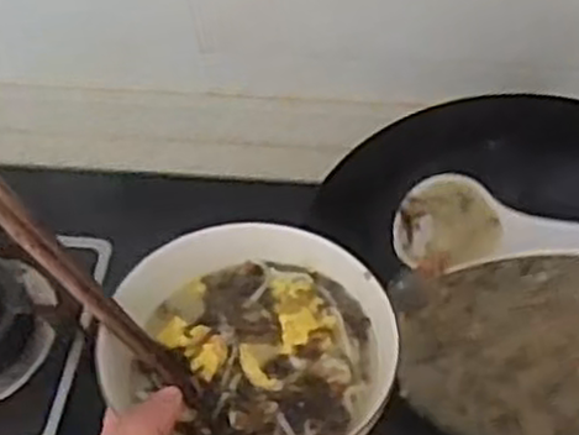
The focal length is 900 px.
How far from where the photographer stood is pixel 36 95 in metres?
0.926

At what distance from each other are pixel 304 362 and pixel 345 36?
45.3 cm

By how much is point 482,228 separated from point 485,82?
0.339 m

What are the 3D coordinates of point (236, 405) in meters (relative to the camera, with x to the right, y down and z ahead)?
(-0.027, 0.095, 0.452)

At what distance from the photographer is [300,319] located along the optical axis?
0.490 meters

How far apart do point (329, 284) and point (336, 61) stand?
1.328 ft

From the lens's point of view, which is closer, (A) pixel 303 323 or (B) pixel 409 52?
(A) pixel 303 323

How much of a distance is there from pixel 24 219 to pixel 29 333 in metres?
0.347

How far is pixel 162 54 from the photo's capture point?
2.922 feet

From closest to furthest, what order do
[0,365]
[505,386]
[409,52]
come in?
1. [505,386]
2. [0,365]
3. [409,52]

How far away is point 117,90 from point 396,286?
37.9 cm

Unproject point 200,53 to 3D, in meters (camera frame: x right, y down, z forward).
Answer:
(-0.084, -0.156, 0.883)

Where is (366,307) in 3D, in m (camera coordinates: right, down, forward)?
(0.042, 0.049, 0.491)

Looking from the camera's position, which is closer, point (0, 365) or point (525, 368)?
point (525, 368)

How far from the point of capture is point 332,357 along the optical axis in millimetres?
474

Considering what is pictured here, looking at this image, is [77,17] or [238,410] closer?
[238,410]

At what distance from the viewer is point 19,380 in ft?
2.532

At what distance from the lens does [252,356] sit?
47.7 cm

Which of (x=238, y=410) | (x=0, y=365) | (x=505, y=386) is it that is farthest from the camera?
(x=0, y=365)

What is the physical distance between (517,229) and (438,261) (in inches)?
2.07

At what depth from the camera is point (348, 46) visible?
2.807 ft

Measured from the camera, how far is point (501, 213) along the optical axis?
55.1 cm

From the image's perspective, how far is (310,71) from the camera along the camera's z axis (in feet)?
2.876
